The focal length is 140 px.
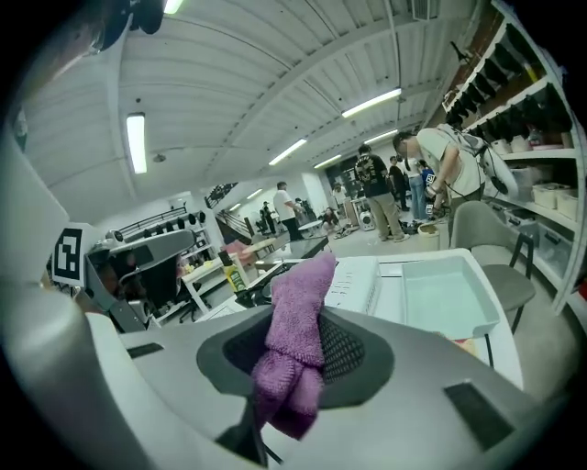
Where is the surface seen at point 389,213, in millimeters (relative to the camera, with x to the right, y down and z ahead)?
(1491, -376, 1980)

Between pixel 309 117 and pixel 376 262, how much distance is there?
141.00 inches

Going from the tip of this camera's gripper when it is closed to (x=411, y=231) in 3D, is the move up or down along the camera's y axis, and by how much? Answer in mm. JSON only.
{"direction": "up", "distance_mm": 142}

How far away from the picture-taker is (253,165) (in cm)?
429.5

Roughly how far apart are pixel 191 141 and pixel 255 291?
304.7 cm

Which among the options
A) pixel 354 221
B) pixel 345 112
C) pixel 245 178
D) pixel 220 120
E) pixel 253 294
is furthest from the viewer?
pixel 245 178

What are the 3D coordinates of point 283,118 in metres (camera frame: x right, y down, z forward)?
(-0.271, -2.475, 2.391)

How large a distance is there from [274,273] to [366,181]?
7.009ft

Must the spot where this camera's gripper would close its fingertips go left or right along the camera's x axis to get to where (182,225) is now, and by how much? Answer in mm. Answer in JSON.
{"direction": "left", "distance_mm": 2449}

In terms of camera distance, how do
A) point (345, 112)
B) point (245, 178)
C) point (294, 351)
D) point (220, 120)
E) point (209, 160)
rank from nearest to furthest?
1. point (294, 351)
2. point (220, 120)
3. point (345, 112)
4. point (209, 160)
5. point (245, 178)

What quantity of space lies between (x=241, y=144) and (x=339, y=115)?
8.249 ft

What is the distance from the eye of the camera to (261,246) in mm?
2211

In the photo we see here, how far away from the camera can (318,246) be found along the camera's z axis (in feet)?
4.382

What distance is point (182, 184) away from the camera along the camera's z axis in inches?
120.11

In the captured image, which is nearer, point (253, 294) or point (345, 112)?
point (253, 294)

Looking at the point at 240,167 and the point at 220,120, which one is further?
the point at 240,167

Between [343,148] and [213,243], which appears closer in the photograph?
[213,243]

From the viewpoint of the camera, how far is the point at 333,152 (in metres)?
4.892

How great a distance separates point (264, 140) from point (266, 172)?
1.864 metres

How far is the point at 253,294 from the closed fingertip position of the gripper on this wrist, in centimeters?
28.1

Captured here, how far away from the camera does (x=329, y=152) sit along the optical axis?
194.33 inches

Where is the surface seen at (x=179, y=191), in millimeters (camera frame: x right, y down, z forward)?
(-3184, -1231, 3002)

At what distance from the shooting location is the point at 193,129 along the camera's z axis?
64.63 inches

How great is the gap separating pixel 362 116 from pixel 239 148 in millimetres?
3331

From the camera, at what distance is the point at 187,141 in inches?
72.19

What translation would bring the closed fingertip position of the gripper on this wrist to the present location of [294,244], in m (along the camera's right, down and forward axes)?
(-0.016, 0.043, 1.558)

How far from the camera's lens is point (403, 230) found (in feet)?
7.182
